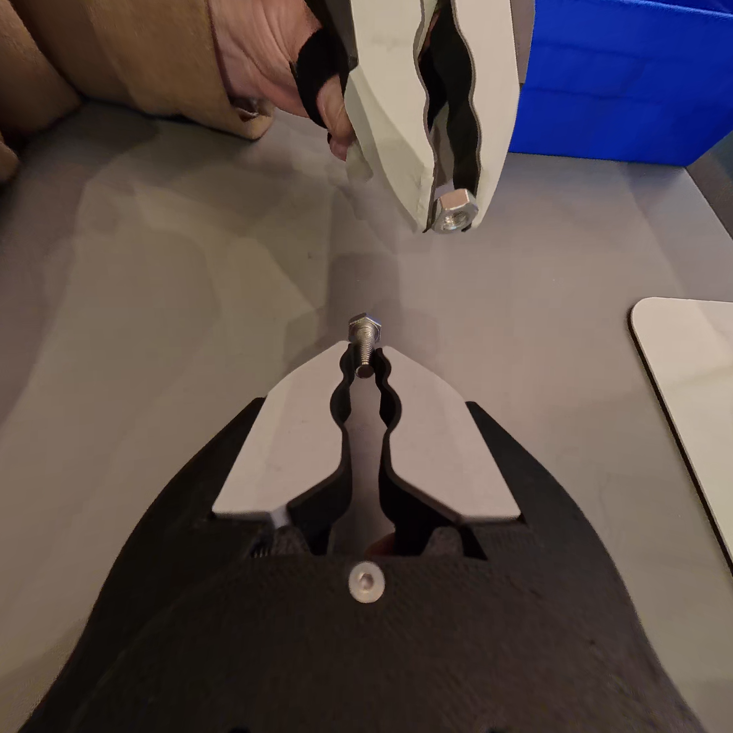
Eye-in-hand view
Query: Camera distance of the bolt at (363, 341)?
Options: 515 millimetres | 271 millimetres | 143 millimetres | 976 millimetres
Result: 143 millimetres
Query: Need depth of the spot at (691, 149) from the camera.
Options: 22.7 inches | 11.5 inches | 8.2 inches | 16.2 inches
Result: 11.5 inches
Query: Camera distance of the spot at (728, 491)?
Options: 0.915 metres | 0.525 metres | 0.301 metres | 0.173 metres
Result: 0.173 metres
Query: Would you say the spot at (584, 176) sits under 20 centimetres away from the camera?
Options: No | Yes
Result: No
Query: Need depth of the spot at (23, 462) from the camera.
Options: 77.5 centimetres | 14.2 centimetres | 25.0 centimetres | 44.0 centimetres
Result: 14.2 centimetres
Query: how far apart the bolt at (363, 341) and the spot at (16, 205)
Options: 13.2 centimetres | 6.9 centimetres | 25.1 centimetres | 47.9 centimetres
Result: 25.1 centimetres
